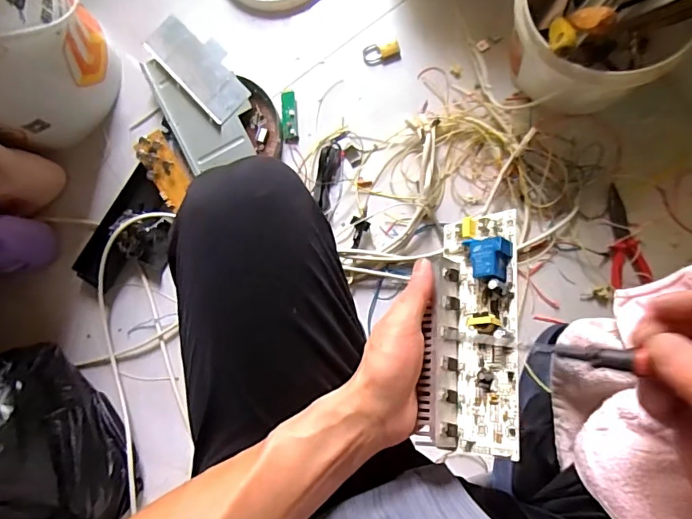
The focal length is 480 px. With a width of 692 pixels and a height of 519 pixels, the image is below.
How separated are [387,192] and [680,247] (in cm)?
43.3

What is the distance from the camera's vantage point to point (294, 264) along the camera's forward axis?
1.230ft

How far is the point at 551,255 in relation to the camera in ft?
2.382

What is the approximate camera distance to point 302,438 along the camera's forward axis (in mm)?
340

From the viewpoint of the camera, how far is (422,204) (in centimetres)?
72.9

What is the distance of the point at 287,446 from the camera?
1.105 ft

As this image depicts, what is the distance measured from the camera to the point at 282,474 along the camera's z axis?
330 mm

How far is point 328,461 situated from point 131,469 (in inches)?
21.06

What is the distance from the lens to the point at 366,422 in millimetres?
350

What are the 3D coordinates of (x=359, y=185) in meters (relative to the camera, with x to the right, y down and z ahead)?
(0.022, -0.118, 0.774)

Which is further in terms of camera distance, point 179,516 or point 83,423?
point 83,423

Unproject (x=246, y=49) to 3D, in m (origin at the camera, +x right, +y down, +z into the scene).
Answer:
(-0.165, -0.349, 0.803)

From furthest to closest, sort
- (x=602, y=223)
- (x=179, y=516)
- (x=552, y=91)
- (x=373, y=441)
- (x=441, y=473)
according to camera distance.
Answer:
(x=602, y=223) → (x=552, y=91) → (x=441, y=473) → (x=373, y=441) → (x=179, y=516)

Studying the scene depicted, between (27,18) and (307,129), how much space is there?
400 mm

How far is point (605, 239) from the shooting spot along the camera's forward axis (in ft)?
2.337

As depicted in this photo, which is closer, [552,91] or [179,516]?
[179,516]

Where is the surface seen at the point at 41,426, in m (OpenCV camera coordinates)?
(-0.428, 0.236, 0.682)

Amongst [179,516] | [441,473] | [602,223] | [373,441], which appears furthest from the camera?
[602,223]

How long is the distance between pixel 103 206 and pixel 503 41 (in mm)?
717

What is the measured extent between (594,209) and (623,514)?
489 mm

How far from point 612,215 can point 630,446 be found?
45.5 centimetres

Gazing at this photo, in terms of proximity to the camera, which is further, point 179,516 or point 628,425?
point 628,425

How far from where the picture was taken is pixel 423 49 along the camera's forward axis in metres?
0.782
